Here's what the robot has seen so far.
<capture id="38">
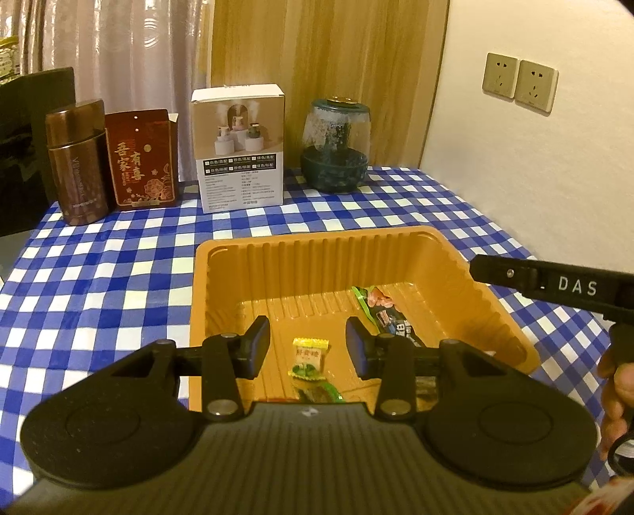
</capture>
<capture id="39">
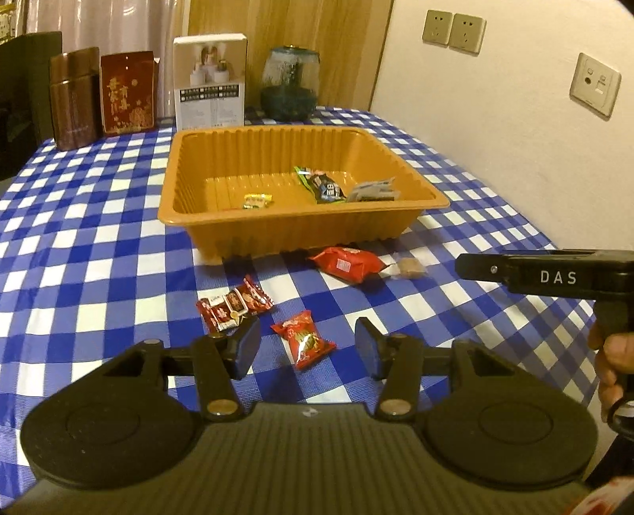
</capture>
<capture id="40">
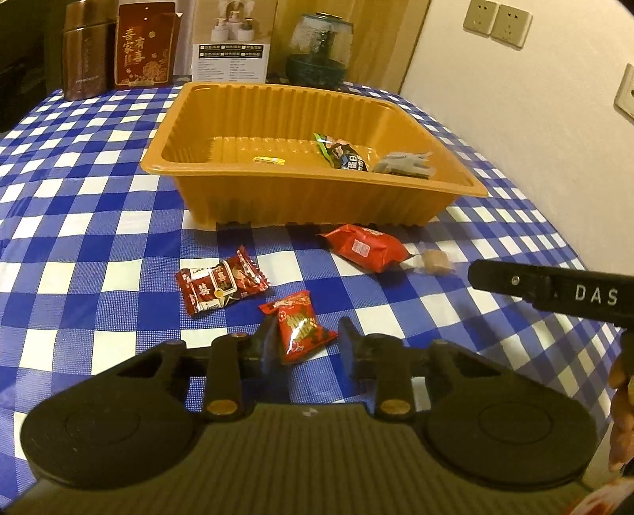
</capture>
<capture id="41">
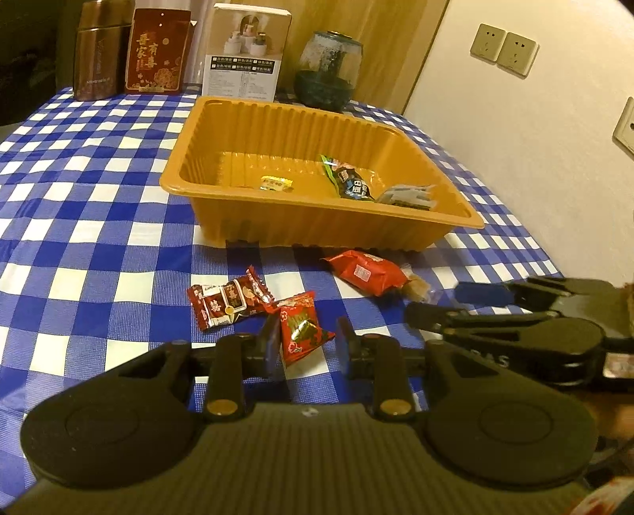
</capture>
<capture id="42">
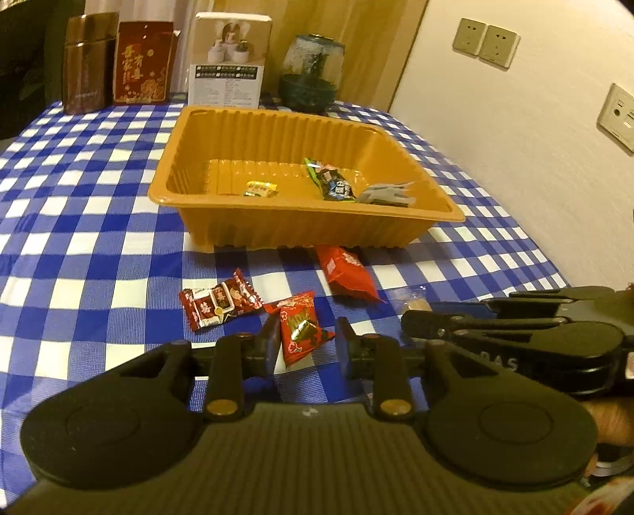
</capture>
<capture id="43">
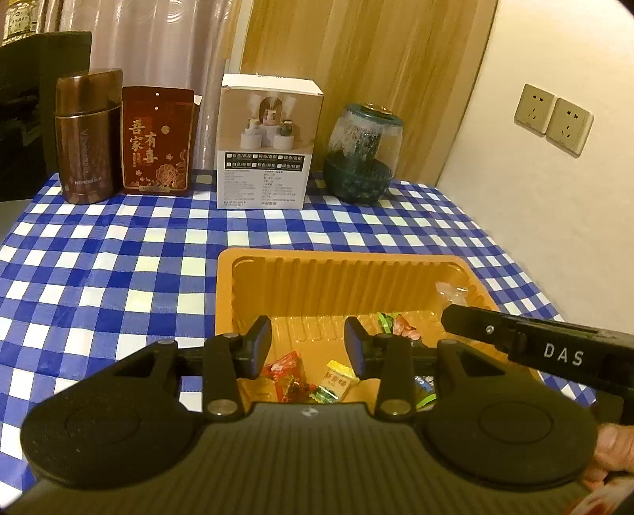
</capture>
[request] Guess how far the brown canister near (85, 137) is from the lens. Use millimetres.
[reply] 298
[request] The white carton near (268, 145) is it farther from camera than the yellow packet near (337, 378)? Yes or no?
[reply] Yes.
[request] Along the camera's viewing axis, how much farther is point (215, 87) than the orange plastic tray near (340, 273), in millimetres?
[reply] 817
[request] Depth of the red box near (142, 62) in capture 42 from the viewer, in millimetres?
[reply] 384
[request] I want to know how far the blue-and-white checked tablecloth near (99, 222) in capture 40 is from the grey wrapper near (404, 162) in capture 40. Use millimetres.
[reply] 239
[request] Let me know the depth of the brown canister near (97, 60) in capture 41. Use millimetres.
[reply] 328
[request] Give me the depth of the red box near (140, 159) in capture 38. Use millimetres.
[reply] 387
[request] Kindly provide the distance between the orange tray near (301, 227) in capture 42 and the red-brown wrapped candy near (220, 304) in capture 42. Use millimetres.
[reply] 87
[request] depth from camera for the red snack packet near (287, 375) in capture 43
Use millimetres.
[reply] 220
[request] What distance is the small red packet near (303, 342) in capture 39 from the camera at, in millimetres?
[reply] 198
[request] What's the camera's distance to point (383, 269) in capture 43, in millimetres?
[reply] 291
